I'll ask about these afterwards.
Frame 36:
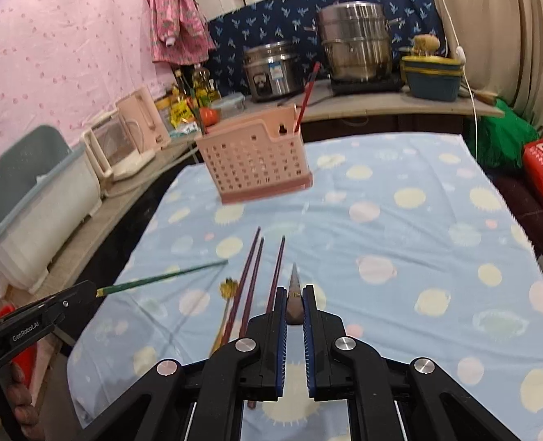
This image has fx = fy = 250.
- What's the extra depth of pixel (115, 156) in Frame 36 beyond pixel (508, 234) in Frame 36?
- 46.6 cm.
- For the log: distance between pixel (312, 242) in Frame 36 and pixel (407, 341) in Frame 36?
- Approximately 18.6 cm.
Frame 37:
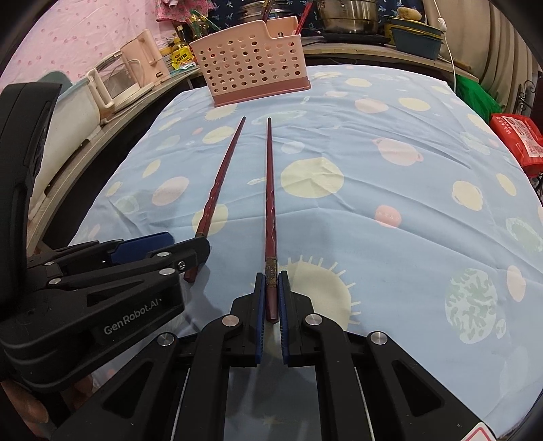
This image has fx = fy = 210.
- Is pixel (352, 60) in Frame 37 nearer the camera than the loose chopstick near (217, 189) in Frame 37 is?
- No
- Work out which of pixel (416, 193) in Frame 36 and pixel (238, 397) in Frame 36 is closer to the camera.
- Should be pixel (238, 397) in Frame 36.
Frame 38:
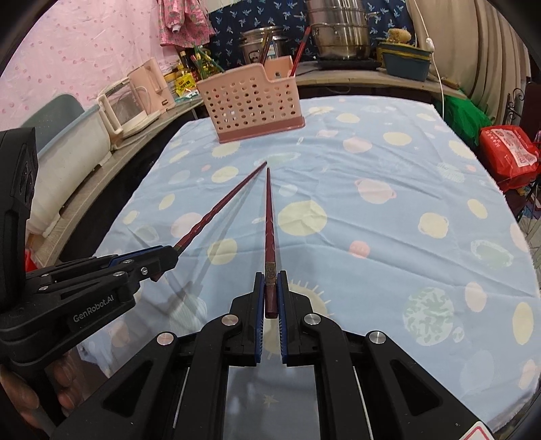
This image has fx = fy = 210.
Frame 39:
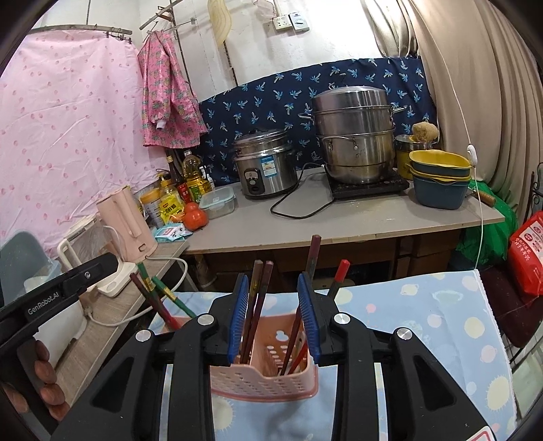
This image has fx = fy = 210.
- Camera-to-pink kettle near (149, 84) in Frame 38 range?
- Its depth is about 55.4 cm.
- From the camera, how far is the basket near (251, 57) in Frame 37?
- Close to 26.0 cm.
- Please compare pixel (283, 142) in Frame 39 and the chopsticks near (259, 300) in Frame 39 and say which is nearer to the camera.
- The chopsticks near (259, 300) in Frame 39.
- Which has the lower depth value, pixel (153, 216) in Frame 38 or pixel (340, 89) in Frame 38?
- That's pixel (153, 216) in Frame 38.
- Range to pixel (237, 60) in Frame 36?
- It's roughly 117.9 cm from the lens.
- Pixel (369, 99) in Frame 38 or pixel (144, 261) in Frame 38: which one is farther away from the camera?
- Pixel (369, 99) in Frame 38.
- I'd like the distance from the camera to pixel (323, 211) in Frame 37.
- 14.8 cm, roughly.
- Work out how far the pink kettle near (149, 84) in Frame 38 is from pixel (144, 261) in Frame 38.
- Around 80.6 cm, point to point.
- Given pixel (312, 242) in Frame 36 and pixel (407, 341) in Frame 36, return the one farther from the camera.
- Pixel (312, 242) in Frame 36 is more distant.
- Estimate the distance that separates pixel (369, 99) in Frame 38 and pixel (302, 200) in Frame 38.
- It's about 42.8 cm.
